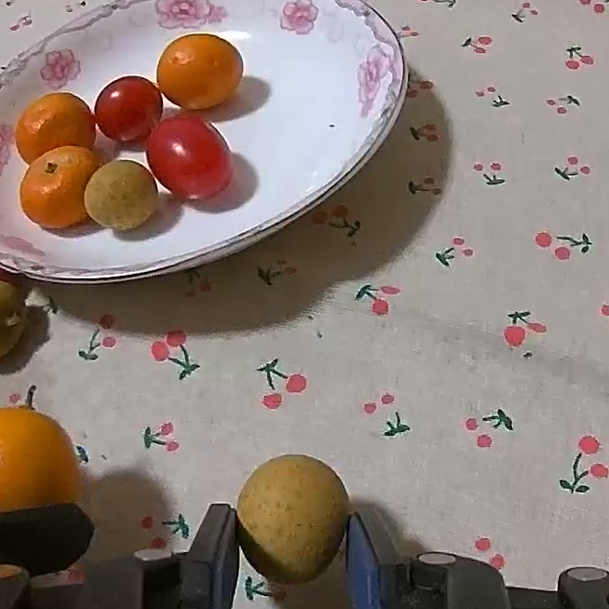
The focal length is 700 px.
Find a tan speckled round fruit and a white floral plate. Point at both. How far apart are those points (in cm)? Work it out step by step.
Tan speckled round fruit: at (294, 499), depth: about 14.3 cm
White floral plate: at (316, 104), depth: about 27.0 cm
Offset in the image plane: about 13.4 cm
Depth offset = 27.0 - 14.3 = 12.7 cm
Total distance = sqrt(offset in the image plane^2 + depth offset^2) = sqrt(13.4^2 + 12.7^2) = 18.5 cm
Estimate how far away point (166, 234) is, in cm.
24.7
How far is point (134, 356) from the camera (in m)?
0.229
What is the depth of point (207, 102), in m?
0.272
